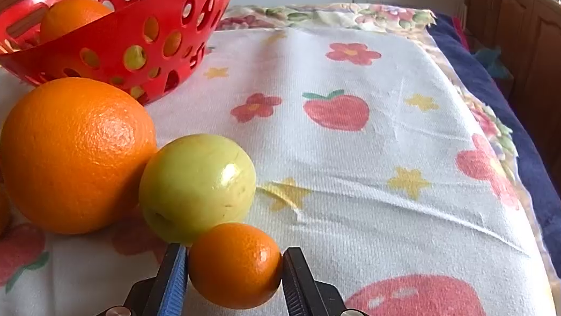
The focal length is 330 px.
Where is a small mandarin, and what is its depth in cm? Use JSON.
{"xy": [236, 268], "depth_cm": 10.6}
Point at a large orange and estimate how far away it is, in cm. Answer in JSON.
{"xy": [77, 155], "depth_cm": 13.0}
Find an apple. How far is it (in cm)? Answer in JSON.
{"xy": [196, 188], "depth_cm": 12.9}
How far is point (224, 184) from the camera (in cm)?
13.2
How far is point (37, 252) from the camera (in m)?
0.161
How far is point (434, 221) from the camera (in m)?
0.146
